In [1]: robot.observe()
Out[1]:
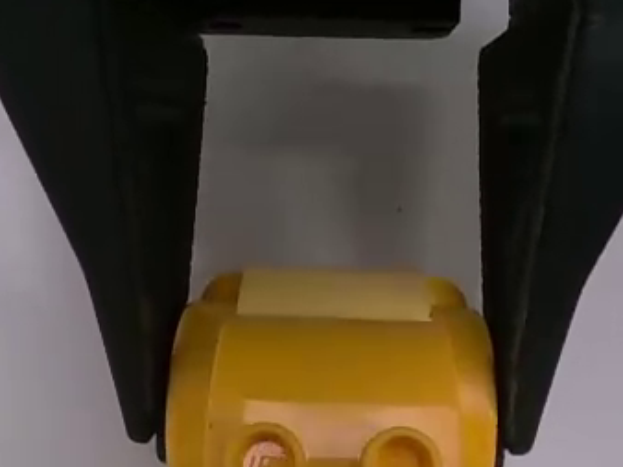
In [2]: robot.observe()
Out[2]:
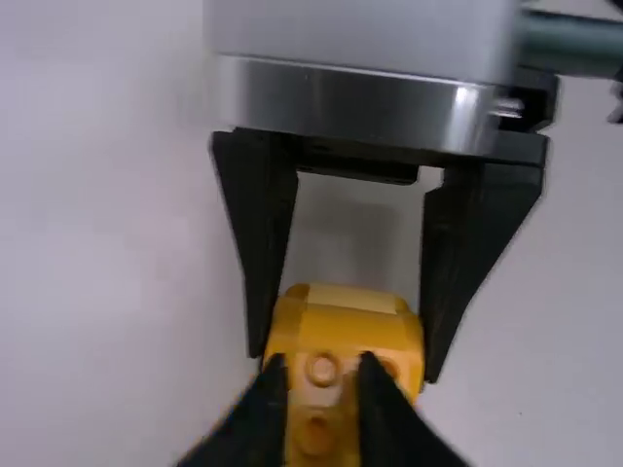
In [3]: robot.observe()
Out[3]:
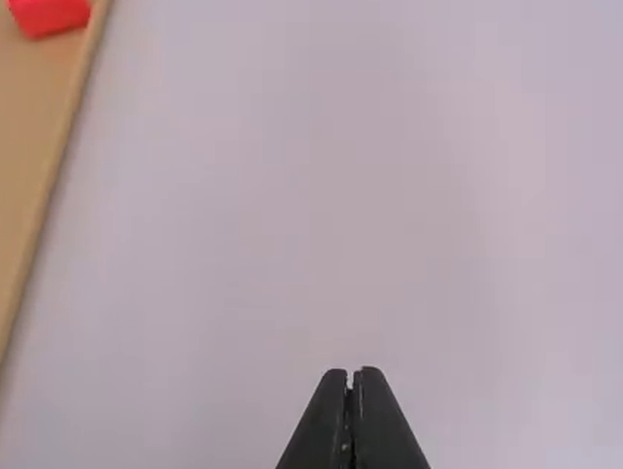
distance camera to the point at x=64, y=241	22 centimeters
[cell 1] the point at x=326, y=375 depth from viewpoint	10 centimeters
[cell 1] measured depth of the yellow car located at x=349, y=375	10 centimeters
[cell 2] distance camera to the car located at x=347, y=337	11 centimeters
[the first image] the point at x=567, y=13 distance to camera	9 centimeters
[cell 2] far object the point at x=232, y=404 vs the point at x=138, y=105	the point at x=138, y=105
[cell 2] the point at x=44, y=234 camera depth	17 centimeters
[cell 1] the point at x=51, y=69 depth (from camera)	9 centimeters
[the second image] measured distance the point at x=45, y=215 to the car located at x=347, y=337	16 centimeters
